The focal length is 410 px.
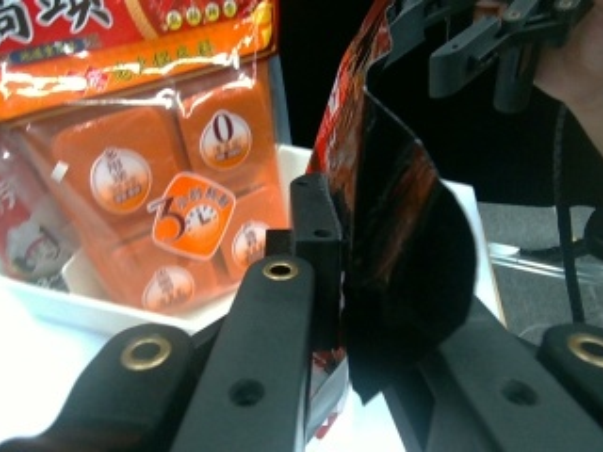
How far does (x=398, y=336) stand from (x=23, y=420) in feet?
0.875

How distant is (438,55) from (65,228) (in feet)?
0.791

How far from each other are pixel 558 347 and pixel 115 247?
23.1 cm

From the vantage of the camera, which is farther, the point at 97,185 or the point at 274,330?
the point at 97,185

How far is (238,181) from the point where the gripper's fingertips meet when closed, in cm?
17.6

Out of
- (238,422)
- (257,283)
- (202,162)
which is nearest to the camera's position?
(238,422)

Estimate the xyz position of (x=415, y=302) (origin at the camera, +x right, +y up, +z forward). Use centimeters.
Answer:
(1.7, -1.1, 6.0)

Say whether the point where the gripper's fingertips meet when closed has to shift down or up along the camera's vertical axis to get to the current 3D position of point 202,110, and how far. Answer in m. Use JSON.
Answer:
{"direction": "up", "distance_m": 0.065}

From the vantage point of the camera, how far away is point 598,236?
406mm

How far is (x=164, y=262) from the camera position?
0.847ft

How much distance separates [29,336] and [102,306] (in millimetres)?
83

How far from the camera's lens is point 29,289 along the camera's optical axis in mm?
244

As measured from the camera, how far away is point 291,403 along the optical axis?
0.051 m

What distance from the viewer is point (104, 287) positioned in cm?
25.4

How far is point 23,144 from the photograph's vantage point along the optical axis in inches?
7.74

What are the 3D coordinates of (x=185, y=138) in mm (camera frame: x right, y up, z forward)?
(-69, 52, 243)

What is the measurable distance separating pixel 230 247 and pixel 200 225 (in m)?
0.030

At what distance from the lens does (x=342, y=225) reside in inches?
3.45

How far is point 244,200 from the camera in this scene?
28.3cm

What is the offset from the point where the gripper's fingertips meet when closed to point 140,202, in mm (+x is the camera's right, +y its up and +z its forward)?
(-98, 9, 131)

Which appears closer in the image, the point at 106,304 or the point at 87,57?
the point at 87,57

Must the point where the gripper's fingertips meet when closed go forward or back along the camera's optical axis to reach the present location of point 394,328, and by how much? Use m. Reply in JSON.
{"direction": "back", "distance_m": 0.043}

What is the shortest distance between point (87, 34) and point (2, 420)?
0.223 meters

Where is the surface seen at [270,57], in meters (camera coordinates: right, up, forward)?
(-0.020, 0.108, 0.262)

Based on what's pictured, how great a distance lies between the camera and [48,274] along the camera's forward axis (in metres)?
0.260

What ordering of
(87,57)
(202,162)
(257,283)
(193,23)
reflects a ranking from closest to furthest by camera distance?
(257,283)
(87,57)
(193,23)
(202,162)

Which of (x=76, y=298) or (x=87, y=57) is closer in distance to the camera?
(x=87, y=57)
